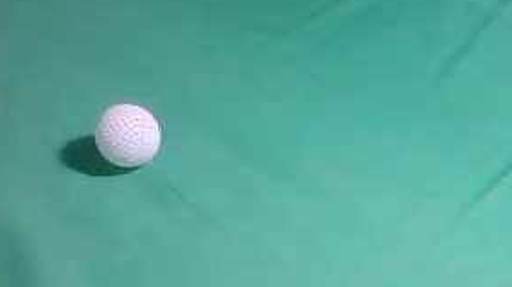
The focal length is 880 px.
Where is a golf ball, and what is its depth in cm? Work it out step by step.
Location: (128, 135)
Edge pixels: (96, 136), (160, 136)
Span in pixels = 160 - 96 = 64 px
Actual span ≈ 4.0 cm
Depth = focal length · actual span / span in pixels = 880 · 4.0 / 64 = 55.0 cm
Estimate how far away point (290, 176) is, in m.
0.60
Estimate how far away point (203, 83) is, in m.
0.67
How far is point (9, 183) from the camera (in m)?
0.59
